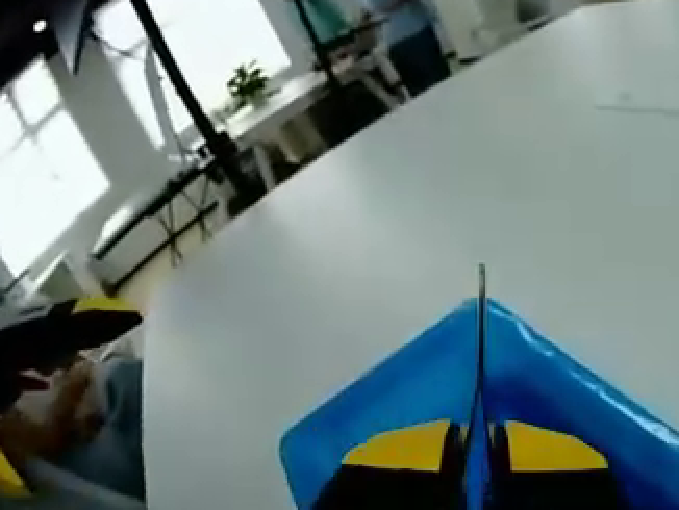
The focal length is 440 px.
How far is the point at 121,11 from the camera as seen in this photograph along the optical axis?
10.562 ft

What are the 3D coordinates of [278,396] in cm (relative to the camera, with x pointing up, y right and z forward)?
(-10.1, -4.9, 30.8)

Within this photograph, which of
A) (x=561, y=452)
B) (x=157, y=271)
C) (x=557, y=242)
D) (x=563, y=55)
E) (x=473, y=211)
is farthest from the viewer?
(x=157, y=271)

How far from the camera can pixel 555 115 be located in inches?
16.73

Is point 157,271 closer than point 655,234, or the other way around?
point 655,234

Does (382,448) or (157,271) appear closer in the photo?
(382,448)

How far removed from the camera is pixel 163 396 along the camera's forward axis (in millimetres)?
398

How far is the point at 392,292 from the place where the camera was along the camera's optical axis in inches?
13.04

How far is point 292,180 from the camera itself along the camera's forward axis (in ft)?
2.459

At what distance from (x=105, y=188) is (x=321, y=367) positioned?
4033mm

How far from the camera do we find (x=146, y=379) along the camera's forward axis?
44.8 cm

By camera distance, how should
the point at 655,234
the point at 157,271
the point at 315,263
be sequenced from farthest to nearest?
the point at 157,271 → the point at 315,263 → the point at 655,234

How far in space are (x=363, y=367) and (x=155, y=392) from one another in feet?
0.846

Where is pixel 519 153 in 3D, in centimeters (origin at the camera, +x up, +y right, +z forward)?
(10.1, 17.6, 39.9)

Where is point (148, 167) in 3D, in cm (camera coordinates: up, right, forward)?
(72.2, -178.9, 372.3)

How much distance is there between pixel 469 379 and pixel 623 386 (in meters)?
0.074

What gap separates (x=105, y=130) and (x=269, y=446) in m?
4.038

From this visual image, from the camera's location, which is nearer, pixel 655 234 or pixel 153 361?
pixel 655 234

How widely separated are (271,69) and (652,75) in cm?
390.3

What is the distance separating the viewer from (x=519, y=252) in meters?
0.284

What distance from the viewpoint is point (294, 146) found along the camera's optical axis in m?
2.934

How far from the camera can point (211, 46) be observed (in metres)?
3.594

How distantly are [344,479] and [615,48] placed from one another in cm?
68.8
